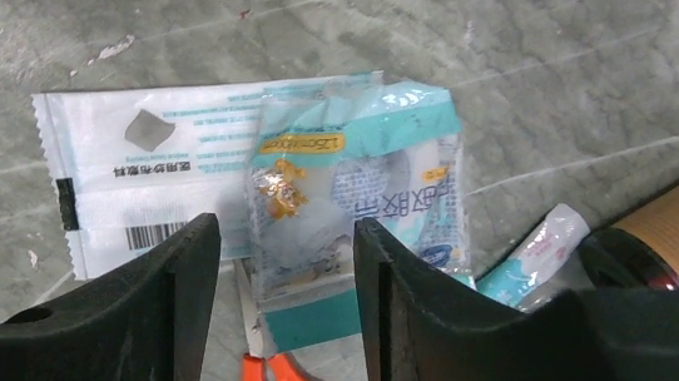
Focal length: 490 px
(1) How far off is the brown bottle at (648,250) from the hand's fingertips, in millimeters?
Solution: Close to 115 millimeters.
